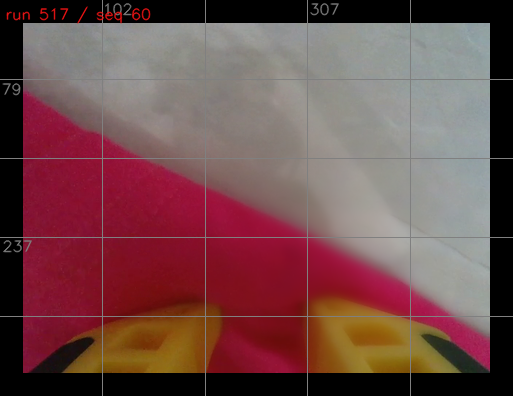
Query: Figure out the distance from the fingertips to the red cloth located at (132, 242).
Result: 45 mm
